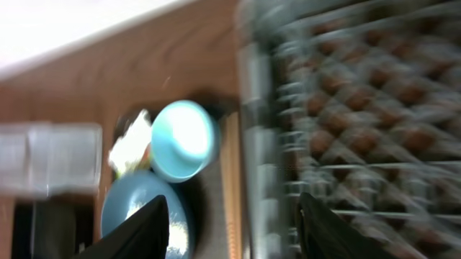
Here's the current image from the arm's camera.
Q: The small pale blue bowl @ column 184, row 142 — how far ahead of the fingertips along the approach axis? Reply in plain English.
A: In the gripper's forward direction, the gap from the tips to the small pale blue bowl @ column 184, row 142 measures 29.1 centimetres.
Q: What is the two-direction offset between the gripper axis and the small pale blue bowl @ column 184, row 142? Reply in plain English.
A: The in-plane displacement from the gripper axis to the small pale blue bowl @ column 184, row 142 amounts to 7.9 centimetres to the left and 12.2 centimetres down.
